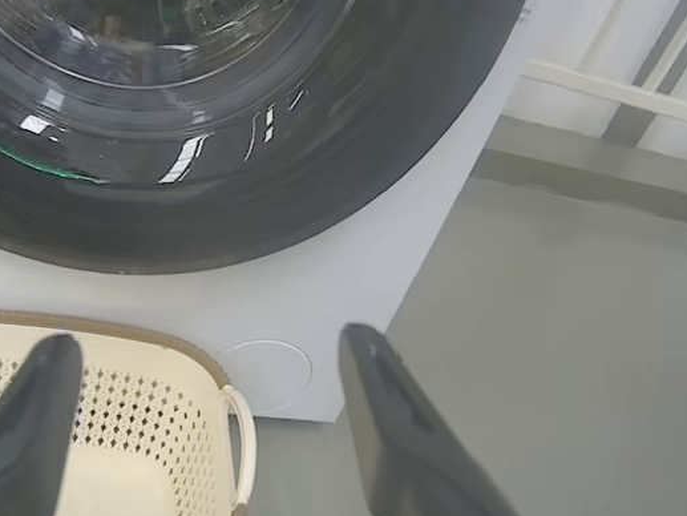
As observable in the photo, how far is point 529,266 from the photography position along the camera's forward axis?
1.203 metres

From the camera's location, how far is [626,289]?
48.97 inches

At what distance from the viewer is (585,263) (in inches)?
50.17

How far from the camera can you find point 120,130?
0.440 meters

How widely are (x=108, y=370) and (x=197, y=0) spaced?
12.52 inches

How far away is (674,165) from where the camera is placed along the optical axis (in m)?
1.702

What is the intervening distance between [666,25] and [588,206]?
42.4 centimetres

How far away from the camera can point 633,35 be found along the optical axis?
4.957 ft

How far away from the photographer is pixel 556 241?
1326 mm

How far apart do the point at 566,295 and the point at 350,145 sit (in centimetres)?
79.9

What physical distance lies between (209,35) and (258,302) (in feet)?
0.777

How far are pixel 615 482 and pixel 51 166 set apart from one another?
28.14 inches

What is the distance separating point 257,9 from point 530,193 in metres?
1.157

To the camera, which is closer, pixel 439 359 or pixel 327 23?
pixel 327 23

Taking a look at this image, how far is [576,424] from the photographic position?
0.876 m

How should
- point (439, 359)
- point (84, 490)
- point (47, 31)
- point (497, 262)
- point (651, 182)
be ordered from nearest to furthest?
1. point (47, 31)
2. point (84, 490)
3. point (439, 359)
4. point (497, 262)
5. point (651, 182)

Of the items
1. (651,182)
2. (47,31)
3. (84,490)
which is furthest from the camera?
(651,182)

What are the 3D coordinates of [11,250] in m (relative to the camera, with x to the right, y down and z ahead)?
(-0.237, -0.004, 0.435)

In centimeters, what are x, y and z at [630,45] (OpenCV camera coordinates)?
(61.6, -46.3, 152.6)

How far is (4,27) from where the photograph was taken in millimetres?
401

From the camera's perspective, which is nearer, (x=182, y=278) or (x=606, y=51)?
(x=182, y=278)

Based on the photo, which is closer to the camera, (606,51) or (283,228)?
(283,228)

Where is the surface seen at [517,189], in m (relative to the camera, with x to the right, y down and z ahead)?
(0.365, -0.146, 1.488)
